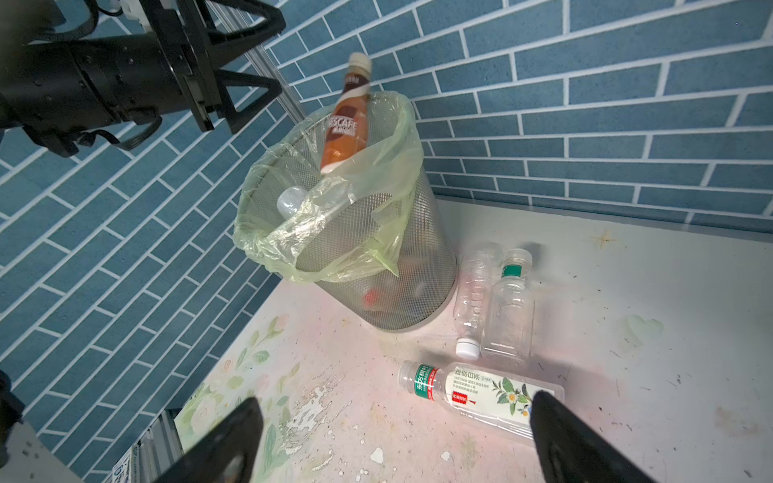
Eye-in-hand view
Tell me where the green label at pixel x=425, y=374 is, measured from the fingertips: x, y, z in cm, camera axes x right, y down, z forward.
(4.5, 10.6, 28.0)
